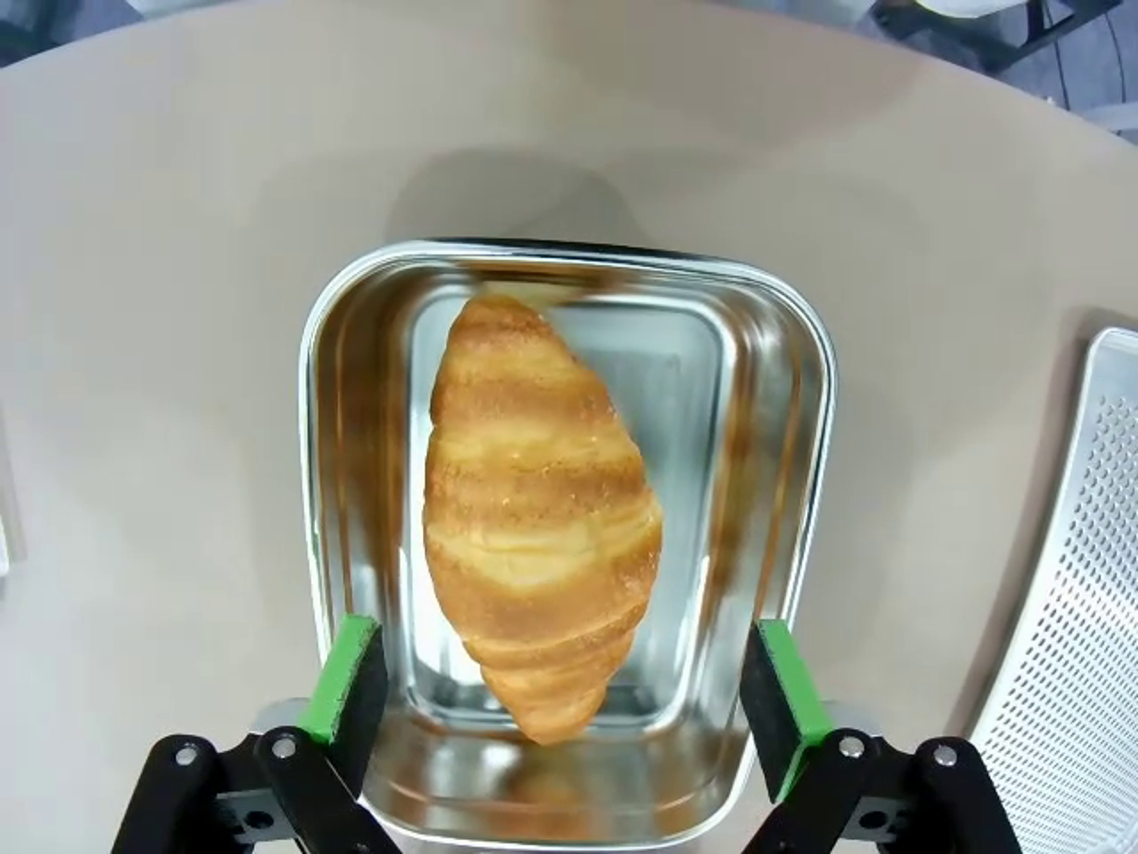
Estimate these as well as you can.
Q1. how wide the croissant seen at 539,513 is (millimeters)?
A1. 66 mm

